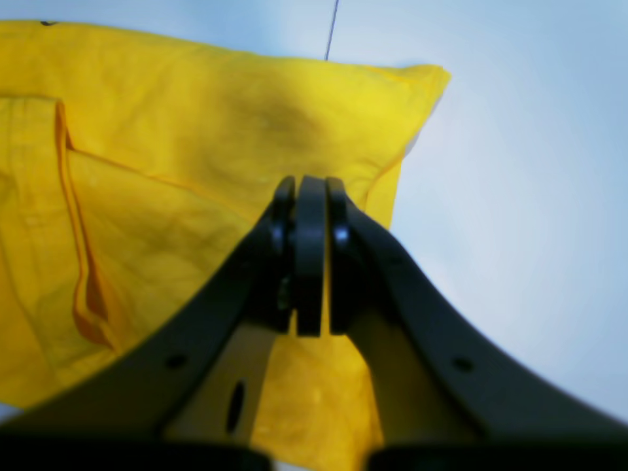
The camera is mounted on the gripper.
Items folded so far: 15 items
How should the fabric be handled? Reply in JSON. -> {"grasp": "pinch an edge or fold", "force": "gentle", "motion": "lift slowly"}
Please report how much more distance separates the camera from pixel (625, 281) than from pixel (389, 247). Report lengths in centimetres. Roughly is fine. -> About 11 centimeters.
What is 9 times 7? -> 9 times 7 is 63.
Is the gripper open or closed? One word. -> Closed
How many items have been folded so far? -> So far, 15 items have been folded.
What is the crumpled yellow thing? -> A piece of fabric
